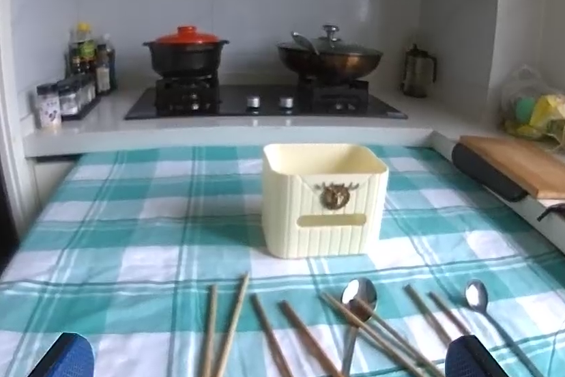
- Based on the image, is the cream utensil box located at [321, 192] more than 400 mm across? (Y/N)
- N
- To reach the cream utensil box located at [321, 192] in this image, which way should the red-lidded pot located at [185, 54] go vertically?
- Down
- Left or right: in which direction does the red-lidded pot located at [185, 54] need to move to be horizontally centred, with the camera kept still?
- Right
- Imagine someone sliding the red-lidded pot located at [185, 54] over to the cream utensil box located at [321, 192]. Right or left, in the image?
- Right
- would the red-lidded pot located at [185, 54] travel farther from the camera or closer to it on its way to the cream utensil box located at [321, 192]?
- Closer
